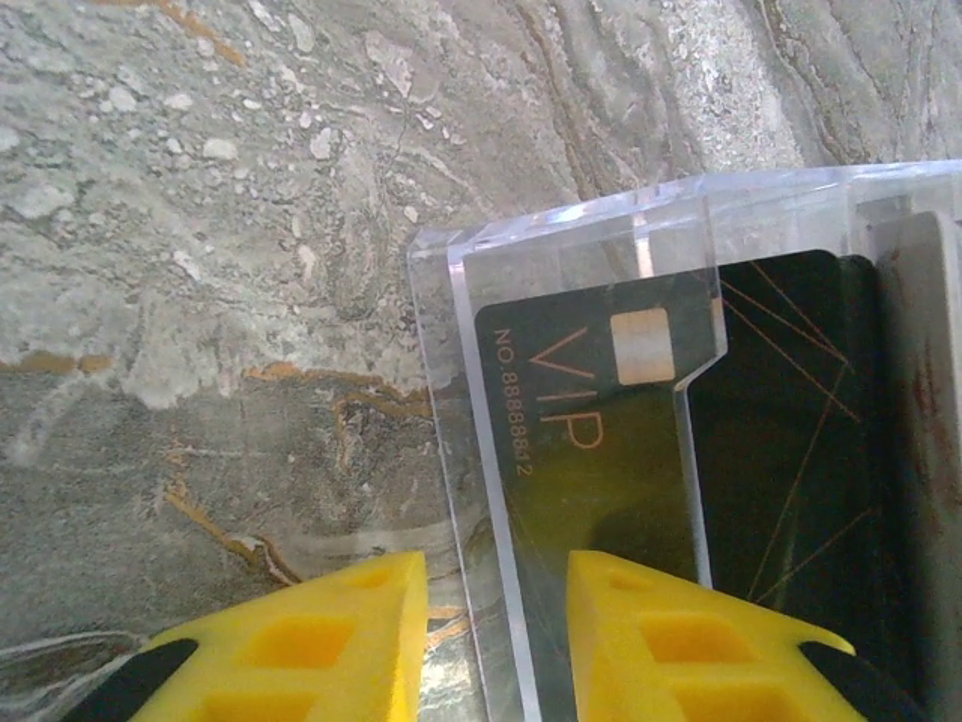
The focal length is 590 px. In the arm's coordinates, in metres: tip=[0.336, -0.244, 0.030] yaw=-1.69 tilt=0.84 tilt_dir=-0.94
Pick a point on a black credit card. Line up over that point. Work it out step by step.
Black credit card: pixel (602, 452)
Going straight down, the gripper lands at: (442, 564)
Gap right in the image ~ 0.011 m
Gap up in the image ~ 0.020 m
Image right, in the arm's axes = (cos(yaw), sin(yaw)) = (cos(-1.69), sin(-1.69)) = (-0.119, -0.993)
Image up, in the arm's axes = (-sin(yaw), cos(yaw)) = (0.993, -0.119)
Move = gap right * image right + gap up * image up = 0.011 * (-0.119, -0.993) + 0.020 * (0.993, -0.119) = (0.019, -0.013) m
Goal = tip + move = (0.336, -0.244) + (0.019, -0.013) = (0.355, -0.257) m
Distance to move = sqrt(0.019**2 + (-0.013)**2) = 0.023 m
Lined up before the move (within 0.02 m)? 0.023 >= 0.02, so no
